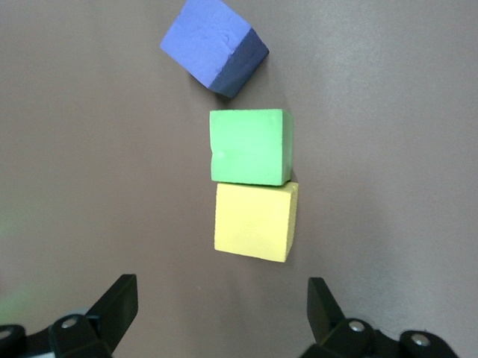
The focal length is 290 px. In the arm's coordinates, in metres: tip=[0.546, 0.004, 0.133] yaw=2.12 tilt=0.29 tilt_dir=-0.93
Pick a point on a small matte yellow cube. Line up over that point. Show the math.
Small matte yellow cube: pixel (255, 214)
Going straight down, the gripper lands at: (256, 245)
Gap right in the image: about -0.001 m
Gap up in the image: about 0.027 m
Image right, in the arm's axes = (cos(yaw), sin(yaw)) = (cos(2.12), sin(2.12)) = (-0.522, 0.853)
Image up, in the arm's axes = (-sin(yaw), cos(yaw)) = (-0.853, -0.522)
Move = gap right * image right + gap up * image up = -0.001 * (-0.522, 0.853) + 0.027 * (-0.853, -0.522) = (-0.023, -0.015) m
Goal = tip + move = (0.546, 0.004) + (-0.023, -0.015) = (0.523, -0.011) m
Length of the move = sqrt((-0.023)^2 + (-0.015)^2) = 0.027 m
Lined up to begin with (within 0.02 m)? 0.027 >= 0.02, so no
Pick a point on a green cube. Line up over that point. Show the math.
Green cube: pixel (251, 139)
Going straight down, the gripper lands at: (256, 245)
Gap right in the image: about -0.002 m
Gap up in the image: about 0.088 m
Image right, in the arm's axes = (cos(yaw), sin(yaw)) = (cos(2.12), sin(2.12)) = (-0.522, 0.853)
Image up, in the arm's axes = (-sin(yaw), cos(yaw)) = (-0.853, -0.522)
Move = gap right * image right + gap up * image up = -0.002 * (-0.522, 0.853) + 0.088 * (-0.853, -0.522) = (-0.074, -0.048) m
Goal = tip + move = (0.546, 0.004) + (-0.074, -0.048) = (0.472, -0.044) m
Length of the move = sqrt((-0.074)^2 + (-0.048)^2) = 0.088 m
Lined up to begin with (within 0.02 m)? 0.088 >= 0.02, so no
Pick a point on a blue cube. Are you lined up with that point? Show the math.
Blue cube: pixel (210, 40)
Going straight down, the gripper lands at: (256, 245)
Gap right in the image: about -0.035 m
Gap up in the image: about 0.168 m
Image right, in the arm's axes = (cos(yaw), sin(yaw)) = (cos(2.12), sin(2.12)) = (-0.522, 0.853)
Image up, in the arm's axes = (-sin(yaw), cos(yaw)) = (-0.853, -0.522)
Move = gap right * image right + gap up * image up = -0.035 * (-0.522, 0.853) + 0.168 * (-0.853, -0.522) = (-0.125, -0.118) m
Goal = tip + move = (0.546, 0.004) + (-0.125, -0.118) = (0.421, -0.114) m
Length of the move = sqrt((-0.125)^2 + (-0.118)^2) = 0.172 m
Lined up (within 0.02 m)? 0.172 >= 0.02, so no
